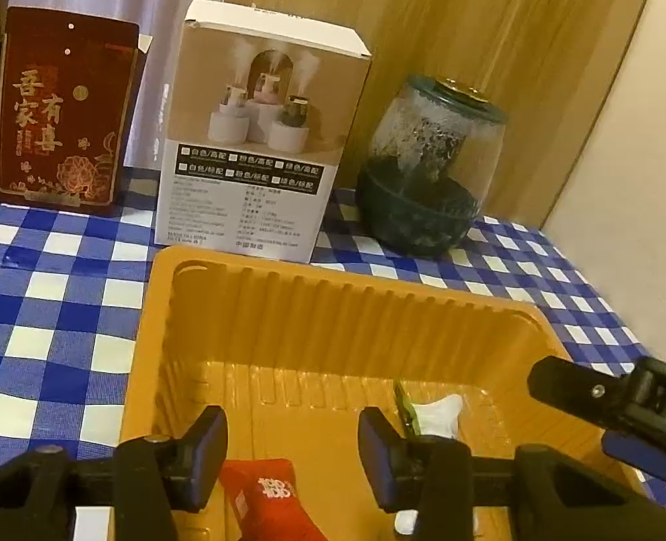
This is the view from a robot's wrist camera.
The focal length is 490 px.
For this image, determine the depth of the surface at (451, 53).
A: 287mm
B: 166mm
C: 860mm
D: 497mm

D

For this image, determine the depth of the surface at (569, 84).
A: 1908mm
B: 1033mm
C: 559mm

C

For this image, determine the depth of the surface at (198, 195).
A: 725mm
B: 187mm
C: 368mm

C

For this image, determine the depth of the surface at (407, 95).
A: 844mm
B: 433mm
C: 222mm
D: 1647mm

B

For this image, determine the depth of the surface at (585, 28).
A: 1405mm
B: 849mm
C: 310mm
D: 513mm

D

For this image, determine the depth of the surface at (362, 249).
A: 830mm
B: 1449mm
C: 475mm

C

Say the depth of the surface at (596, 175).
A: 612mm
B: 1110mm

A

